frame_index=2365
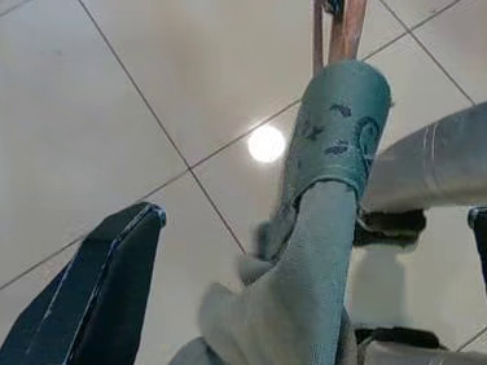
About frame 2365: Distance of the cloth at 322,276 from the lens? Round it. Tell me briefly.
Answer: 4 inches, roughly.
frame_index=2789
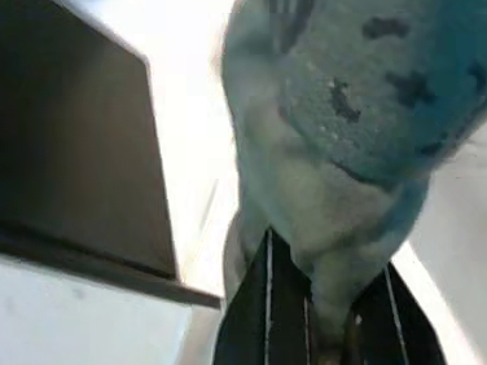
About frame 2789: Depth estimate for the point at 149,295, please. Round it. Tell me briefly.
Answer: Maybe 37 inches.
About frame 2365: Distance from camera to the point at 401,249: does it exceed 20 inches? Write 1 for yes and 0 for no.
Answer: 1
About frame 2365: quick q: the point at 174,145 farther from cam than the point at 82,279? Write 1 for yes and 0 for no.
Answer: 1
